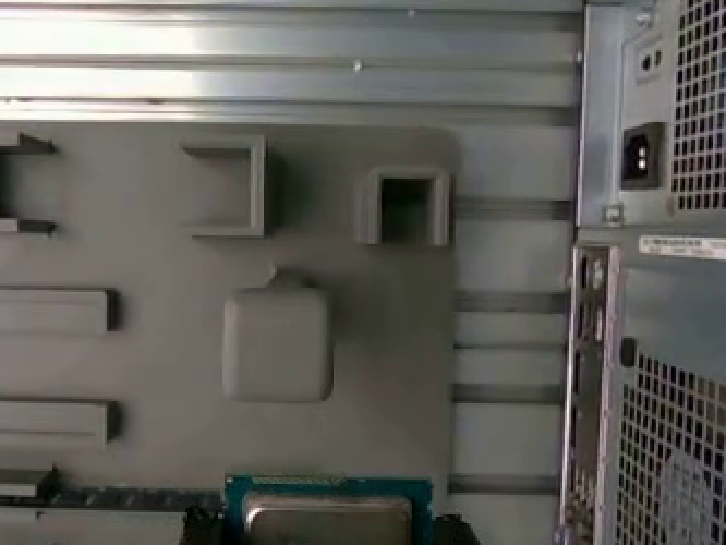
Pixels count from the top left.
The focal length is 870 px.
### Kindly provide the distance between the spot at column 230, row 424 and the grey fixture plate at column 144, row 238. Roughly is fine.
About 9 cm.

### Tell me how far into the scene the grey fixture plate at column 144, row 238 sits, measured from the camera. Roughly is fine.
It's roughly 36 cm from the lens.

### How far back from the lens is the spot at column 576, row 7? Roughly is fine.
Roughly 37 cm from the viewpoint.

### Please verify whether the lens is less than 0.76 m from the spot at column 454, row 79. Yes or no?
yes

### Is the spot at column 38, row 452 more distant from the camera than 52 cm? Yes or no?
no

